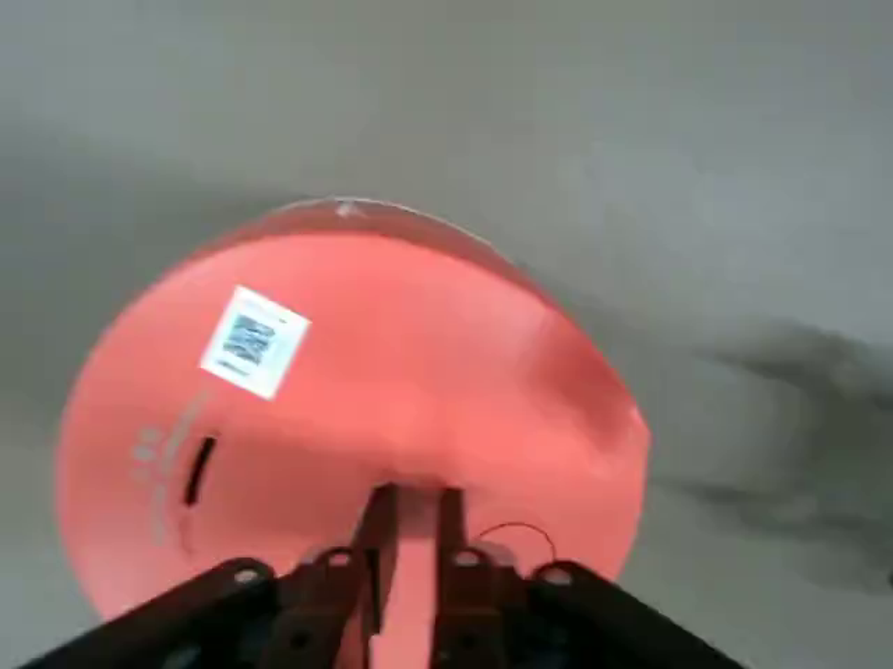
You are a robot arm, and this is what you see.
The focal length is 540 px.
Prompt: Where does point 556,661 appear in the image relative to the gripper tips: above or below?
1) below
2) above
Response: 1) below

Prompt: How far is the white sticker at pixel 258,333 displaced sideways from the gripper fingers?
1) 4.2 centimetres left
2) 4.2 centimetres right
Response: 1) 4.2 centimetres left

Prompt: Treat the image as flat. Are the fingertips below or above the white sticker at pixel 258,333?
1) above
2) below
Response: 2) below

